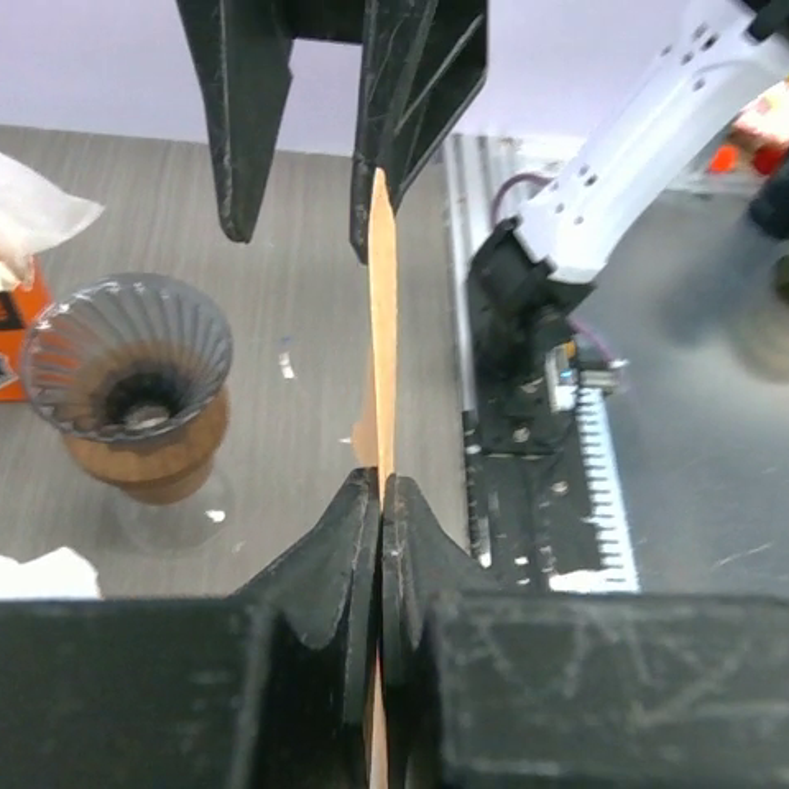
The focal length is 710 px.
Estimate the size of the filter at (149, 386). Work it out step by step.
True size ≈ 11.4 cm
Opposite edges: (28, 339), (227, 417)
Apparent size = √((227 - 28)² + (417 - 339)²) = 214 px
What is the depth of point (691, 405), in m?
0.656
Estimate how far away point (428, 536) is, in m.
0.103
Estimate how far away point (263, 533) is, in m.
0.546
